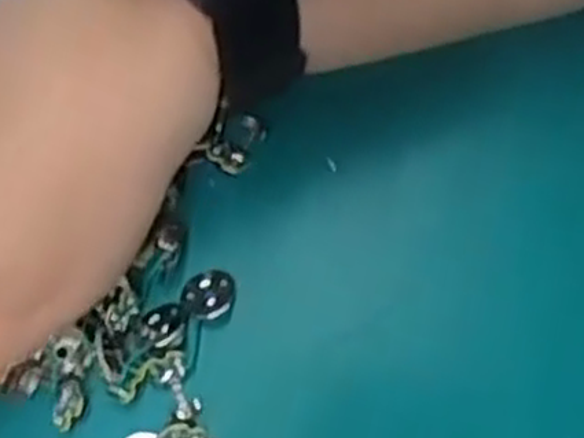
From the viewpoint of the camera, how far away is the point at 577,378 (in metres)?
0.393

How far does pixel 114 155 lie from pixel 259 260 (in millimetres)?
109

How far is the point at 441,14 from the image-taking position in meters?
0.266

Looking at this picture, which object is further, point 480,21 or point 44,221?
point 480,21

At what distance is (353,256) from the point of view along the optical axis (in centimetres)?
36.2

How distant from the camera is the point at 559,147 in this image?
0.359 m

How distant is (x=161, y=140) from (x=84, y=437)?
85 mm

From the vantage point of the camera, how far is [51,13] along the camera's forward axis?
0.241 metres

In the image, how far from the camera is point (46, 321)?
9.69 inches

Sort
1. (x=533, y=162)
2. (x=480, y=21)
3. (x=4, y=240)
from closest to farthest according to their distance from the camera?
(x=4, y=240)
(x=480, y=21)
(x=533, y=162)

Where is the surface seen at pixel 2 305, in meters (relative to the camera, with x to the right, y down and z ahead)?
(-0.065, 0.019, 0.240)

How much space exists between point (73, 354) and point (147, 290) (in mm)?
25

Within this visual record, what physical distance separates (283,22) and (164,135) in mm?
38

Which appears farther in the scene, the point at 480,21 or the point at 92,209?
the point at 480,21

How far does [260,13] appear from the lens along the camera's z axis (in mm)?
226

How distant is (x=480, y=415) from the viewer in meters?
0.393

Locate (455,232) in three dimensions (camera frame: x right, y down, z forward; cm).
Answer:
(6.0, 0.5, 37.3)

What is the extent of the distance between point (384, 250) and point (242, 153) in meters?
0.092

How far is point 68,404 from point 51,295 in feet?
0.131

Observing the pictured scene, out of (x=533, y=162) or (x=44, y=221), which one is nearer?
(x=44, y=221)

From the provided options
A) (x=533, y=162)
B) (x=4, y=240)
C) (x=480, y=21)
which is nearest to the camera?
(x=4, y=240)

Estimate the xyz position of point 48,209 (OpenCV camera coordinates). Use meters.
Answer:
(-0.054, -0.002, 0.238)

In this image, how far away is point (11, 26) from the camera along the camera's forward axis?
244 millimetres
